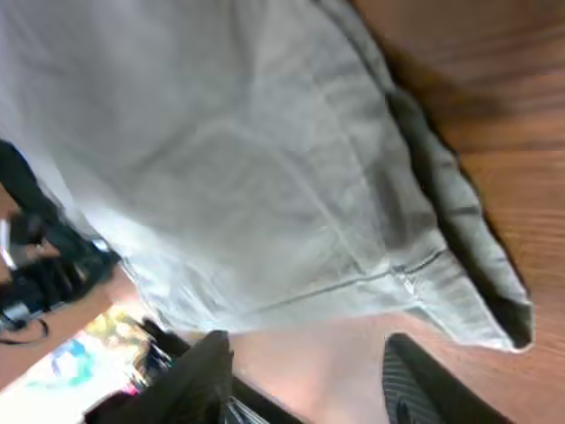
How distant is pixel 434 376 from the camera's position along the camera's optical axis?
0.068 m

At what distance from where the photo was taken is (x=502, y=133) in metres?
0.097

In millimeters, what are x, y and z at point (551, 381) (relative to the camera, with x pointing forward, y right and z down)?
(134, 100, 63)

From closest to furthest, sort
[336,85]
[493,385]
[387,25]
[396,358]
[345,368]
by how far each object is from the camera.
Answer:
[396,358] → [387,25] → [336,85] → [493,385] → [345,368]

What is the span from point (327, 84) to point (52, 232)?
0.529 metres

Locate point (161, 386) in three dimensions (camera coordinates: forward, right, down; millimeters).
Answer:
(67, -21, 30)

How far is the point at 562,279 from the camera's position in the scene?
109 millimetres

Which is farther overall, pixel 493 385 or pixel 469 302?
pixel 493 385

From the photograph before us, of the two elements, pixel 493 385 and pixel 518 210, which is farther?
pixel 493 385

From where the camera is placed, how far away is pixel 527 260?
0.373 ft

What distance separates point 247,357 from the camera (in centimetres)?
41.3

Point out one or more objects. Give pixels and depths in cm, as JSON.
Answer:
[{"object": "leg hem", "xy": [464, 236], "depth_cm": 12.4}]

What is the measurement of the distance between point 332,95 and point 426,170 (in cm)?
4.0

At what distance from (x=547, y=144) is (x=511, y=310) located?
0.064m

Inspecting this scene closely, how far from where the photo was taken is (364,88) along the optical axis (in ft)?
0.386

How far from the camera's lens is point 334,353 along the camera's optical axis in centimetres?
25.4

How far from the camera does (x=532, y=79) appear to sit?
0.086 m

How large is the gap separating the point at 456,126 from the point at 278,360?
0.970 feet
